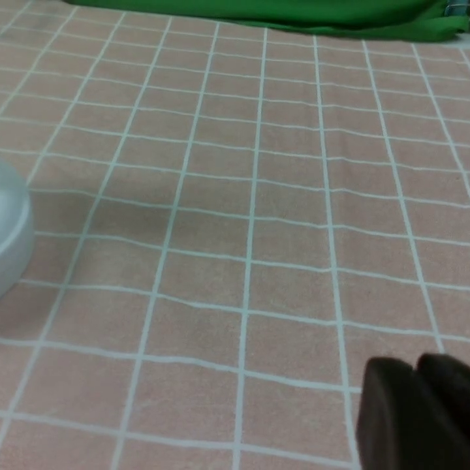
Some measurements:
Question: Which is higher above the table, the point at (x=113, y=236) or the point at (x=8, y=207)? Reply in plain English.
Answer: The point at (x=8, y=207) is higher.

